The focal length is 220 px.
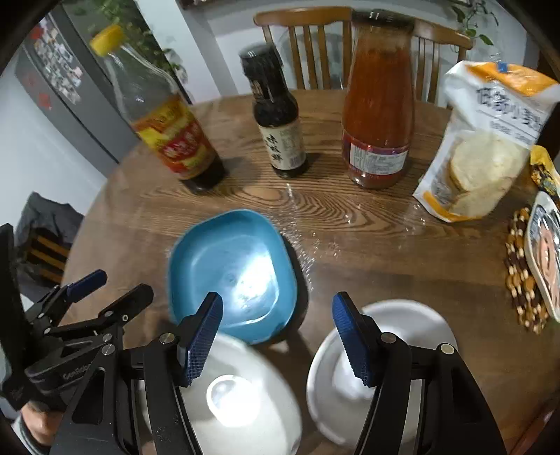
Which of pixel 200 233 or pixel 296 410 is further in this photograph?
pixel 200 233

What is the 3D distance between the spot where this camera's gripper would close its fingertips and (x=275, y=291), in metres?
0.069

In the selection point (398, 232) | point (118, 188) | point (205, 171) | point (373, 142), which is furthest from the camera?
point (118, 188)

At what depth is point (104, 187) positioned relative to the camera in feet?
1.257

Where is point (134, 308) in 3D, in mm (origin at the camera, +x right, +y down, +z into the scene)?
(-108, 52, 130)

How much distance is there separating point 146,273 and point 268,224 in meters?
0.185

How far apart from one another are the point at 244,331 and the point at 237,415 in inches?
3.54

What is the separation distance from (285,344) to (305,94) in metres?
0.400

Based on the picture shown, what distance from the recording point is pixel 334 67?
752 millimetres

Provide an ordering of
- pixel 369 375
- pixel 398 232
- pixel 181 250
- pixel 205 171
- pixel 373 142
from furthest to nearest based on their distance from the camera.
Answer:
pixel 205 171 > pixel 181 250 > pixel 398 232 > pixel 373 142 > pixel 369 375

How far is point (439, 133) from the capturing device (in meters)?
0.238

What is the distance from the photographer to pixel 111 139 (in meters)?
0.877

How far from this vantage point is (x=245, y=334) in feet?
0.606

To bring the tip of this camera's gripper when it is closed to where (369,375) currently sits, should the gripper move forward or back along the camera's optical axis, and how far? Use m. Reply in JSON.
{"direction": "back", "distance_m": 0.068}

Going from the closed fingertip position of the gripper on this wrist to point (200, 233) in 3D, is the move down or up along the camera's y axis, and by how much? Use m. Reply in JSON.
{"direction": "up", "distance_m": 0.044}

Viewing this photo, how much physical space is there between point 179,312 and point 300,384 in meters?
0.136

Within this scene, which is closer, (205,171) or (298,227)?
(298,227)

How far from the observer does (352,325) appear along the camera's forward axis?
0.085 m

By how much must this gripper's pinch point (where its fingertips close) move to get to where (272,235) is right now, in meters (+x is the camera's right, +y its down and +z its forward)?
(-0.007, -0.040, 0.072)

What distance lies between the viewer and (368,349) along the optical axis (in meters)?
0.069

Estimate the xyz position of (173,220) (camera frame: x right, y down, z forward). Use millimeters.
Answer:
(-143, -27, 272)

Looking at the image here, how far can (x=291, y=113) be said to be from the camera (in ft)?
0.581

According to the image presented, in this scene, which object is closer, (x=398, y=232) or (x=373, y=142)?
(x=373, y=142)

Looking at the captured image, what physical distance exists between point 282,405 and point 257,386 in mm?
38

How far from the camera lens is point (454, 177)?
138 mm

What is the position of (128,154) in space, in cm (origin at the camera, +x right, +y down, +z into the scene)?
(-36.7, -21.0, 40.9)

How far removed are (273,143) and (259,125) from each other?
0.024m
